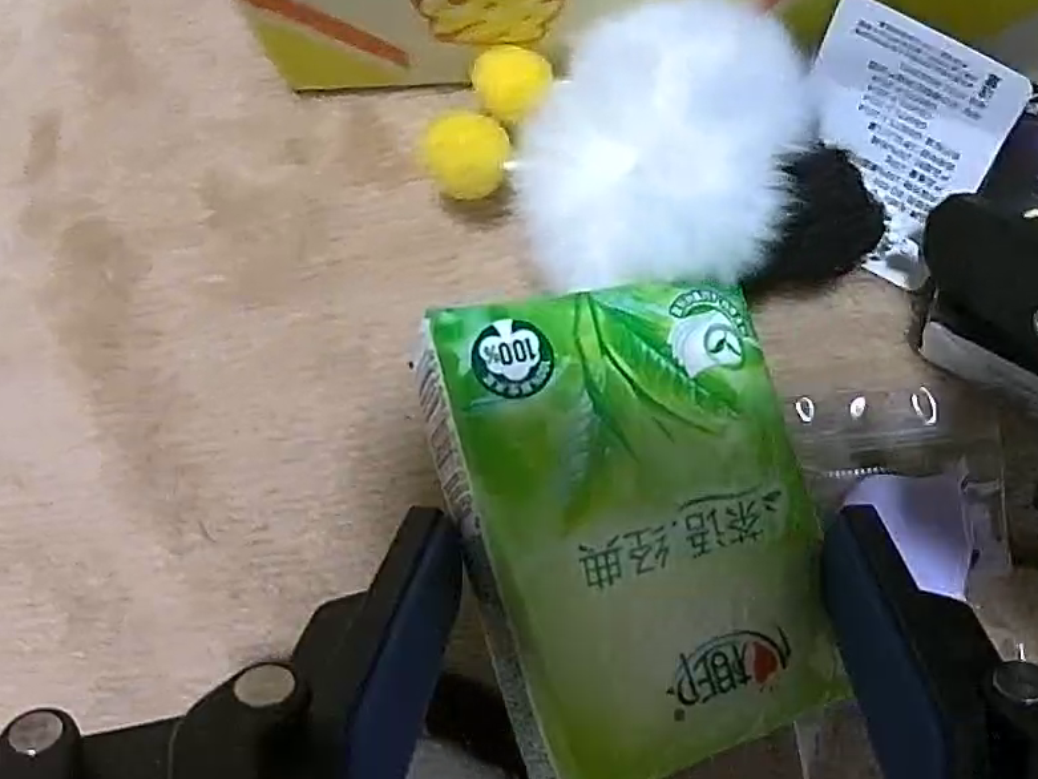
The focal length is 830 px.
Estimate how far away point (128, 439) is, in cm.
13.7
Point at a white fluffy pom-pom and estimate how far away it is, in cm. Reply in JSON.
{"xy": [650, 157], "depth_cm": 12.3}
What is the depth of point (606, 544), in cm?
10.9
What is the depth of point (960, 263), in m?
0.141
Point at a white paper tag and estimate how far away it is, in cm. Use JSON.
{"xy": [916, 104], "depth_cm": 14.7}
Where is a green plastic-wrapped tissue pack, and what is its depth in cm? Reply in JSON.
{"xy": [621, 481], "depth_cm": 11.2}
